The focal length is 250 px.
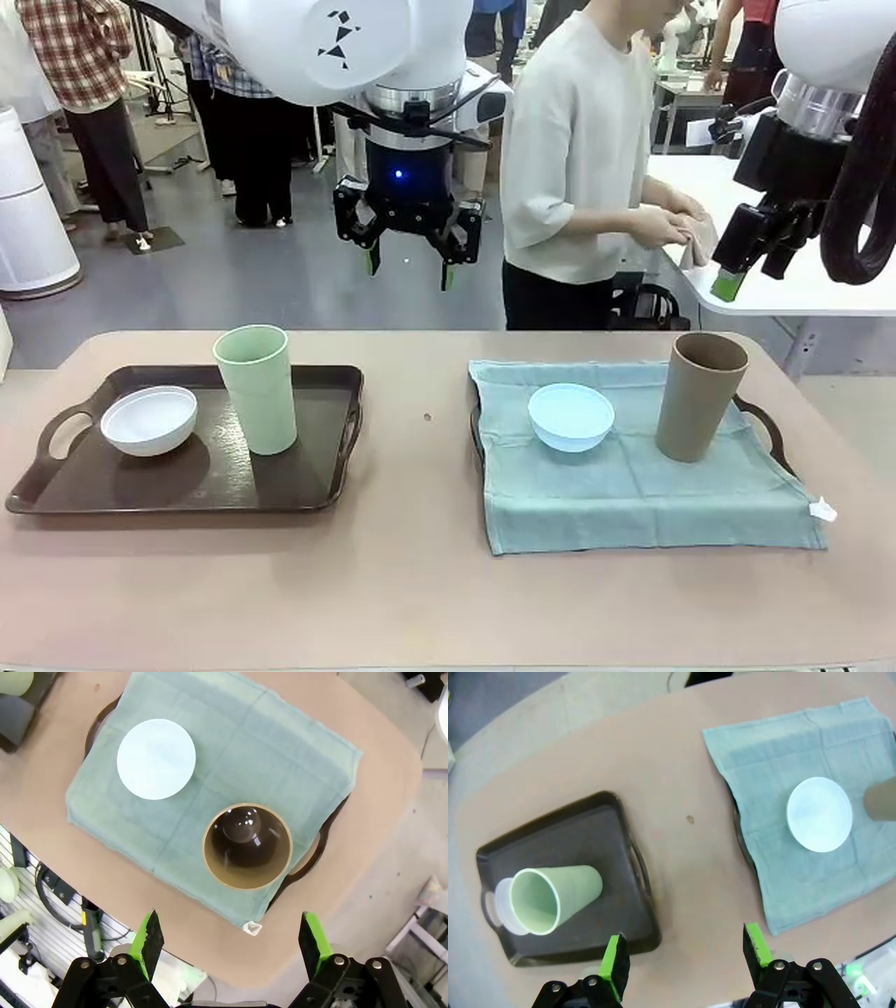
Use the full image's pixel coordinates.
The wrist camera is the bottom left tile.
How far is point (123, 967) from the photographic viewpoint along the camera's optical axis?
8.7cm

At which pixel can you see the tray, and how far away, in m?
[320,844], 0.377 m

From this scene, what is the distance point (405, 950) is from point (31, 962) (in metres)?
2.25

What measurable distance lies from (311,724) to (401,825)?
1.31 m

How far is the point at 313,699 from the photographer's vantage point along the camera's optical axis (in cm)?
34.7

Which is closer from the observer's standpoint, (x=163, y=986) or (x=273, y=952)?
(x=273, y=952)

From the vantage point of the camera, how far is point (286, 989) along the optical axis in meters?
1.55

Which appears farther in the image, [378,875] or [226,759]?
[378,875]

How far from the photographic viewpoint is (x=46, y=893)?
23.66 inches

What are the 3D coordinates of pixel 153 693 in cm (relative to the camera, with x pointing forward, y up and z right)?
(33.6, 23.8, -11.5)

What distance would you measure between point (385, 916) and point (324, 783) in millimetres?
1523

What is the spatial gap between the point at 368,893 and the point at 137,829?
4.824 feet

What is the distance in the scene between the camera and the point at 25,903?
0.62 m

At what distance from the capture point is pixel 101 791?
374mm

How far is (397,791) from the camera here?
37.7 cm

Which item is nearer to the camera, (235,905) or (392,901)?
(235,905)

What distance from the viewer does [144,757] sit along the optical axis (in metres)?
0.32

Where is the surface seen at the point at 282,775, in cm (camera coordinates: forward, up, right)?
(36.9, 10.7, 8.3)
